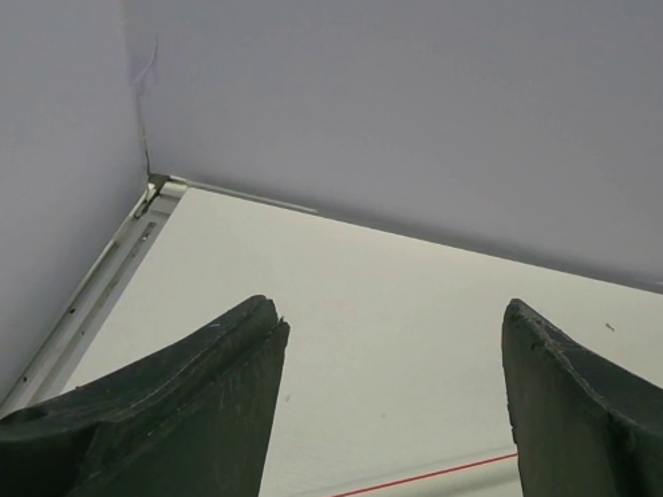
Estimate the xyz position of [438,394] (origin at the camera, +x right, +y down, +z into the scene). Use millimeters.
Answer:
(106, 143, 563)

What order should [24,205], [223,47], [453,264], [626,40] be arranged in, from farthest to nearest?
[453,264], [223,47], [24,205], [626,40]

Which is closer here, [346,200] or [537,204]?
[537,204]

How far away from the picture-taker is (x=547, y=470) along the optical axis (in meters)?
0.093

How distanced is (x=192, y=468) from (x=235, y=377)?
0.85 inches

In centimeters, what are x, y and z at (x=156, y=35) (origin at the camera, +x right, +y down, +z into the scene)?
(-17.5, -21.6, 61.2)

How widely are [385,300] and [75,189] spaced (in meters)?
0.330

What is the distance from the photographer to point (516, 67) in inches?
20.93

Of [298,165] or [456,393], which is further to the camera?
[298,165]

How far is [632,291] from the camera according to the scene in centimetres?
67.1

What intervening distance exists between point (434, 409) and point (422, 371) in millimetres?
41

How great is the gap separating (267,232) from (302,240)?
0.135ft

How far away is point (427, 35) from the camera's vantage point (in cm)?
53.3

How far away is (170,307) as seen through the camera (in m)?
0.614

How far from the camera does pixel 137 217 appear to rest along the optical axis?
720 millimetres

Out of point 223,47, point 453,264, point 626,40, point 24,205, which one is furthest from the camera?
point 453,264

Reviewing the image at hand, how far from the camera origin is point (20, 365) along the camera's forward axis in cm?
57.9

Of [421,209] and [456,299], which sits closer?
[456,299]

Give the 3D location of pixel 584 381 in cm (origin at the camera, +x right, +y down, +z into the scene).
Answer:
(3.9, 2.1, 8.6)

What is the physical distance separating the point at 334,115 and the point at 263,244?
168mm

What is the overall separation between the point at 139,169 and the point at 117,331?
222 mm

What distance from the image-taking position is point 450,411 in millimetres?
551

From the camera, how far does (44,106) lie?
0.525m
